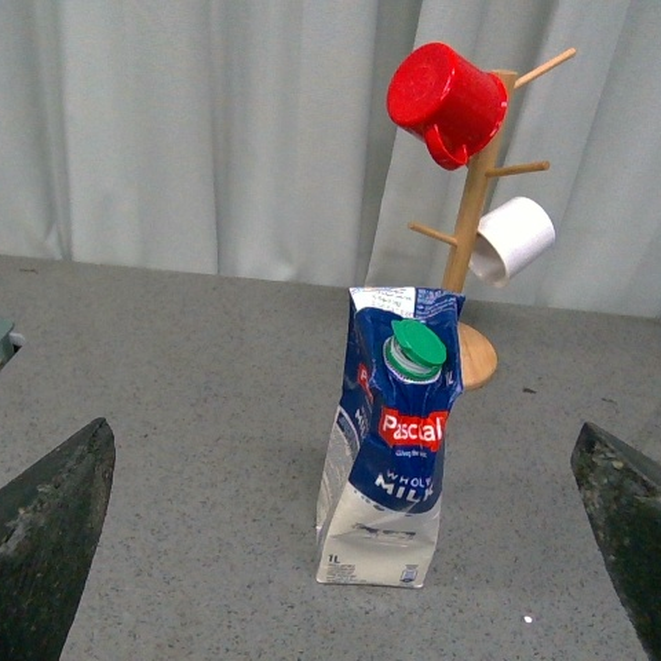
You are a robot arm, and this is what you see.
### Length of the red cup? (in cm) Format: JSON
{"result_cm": 9.3}

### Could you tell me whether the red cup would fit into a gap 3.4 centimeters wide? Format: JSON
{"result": false}

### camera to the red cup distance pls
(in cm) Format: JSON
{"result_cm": 40.3}

